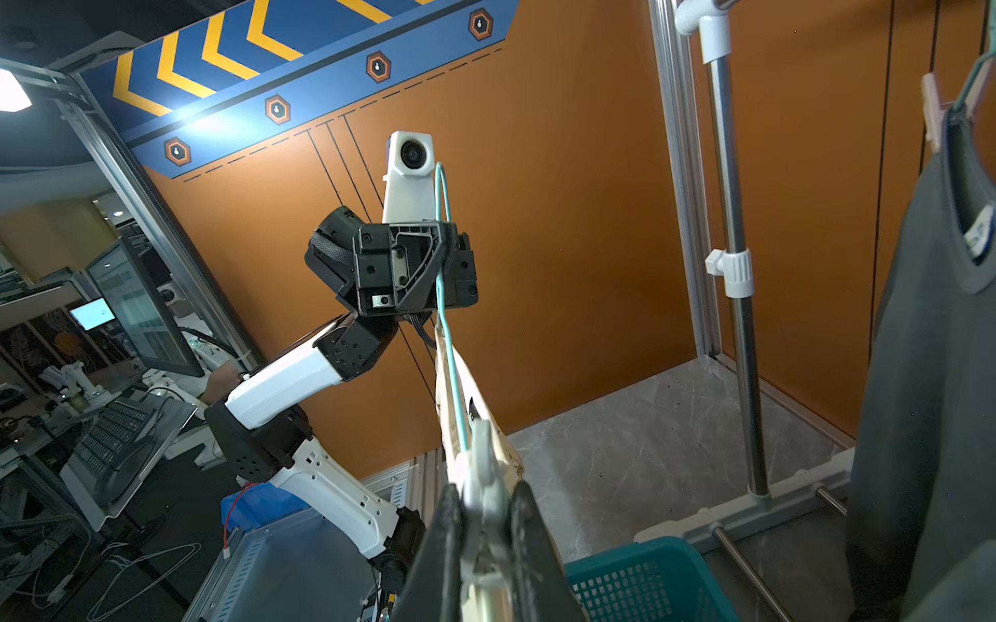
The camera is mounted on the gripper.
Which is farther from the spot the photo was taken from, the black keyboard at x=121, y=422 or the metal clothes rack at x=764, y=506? The black keyboard
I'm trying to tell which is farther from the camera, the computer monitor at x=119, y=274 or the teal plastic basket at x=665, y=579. The computer monitor
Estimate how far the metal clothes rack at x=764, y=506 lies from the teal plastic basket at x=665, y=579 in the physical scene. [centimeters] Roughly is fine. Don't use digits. Nineteen centimetres
